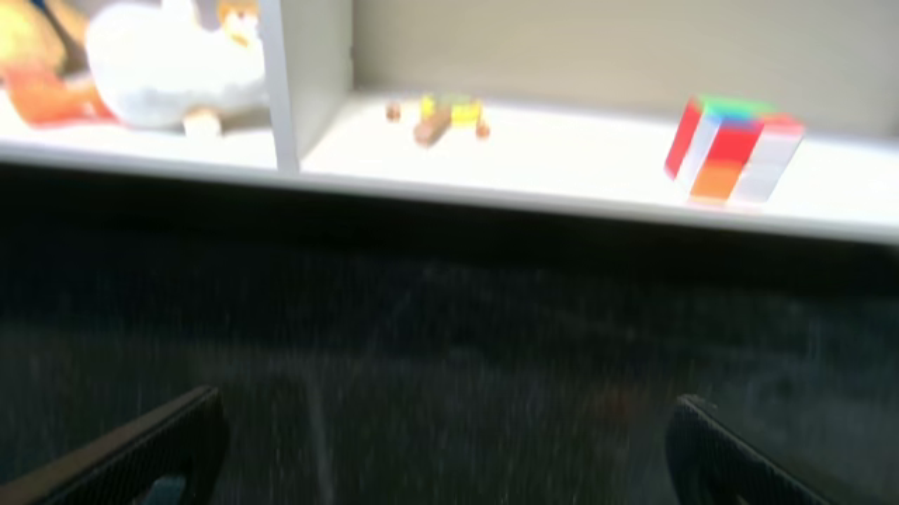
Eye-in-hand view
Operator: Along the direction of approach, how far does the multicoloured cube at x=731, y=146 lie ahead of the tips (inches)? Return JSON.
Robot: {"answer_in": 7.9}
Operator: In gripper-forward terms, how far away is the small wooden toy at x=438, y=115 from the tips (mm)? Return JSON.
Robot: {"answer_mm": 285}
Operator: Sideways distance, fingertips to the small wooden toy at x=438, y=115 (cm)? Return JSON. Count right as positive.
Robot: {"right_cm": -1.2}
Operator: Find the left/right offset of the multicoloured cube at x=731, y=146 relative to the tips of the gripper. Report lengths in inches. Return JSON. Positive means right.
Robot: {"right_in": 6.5}
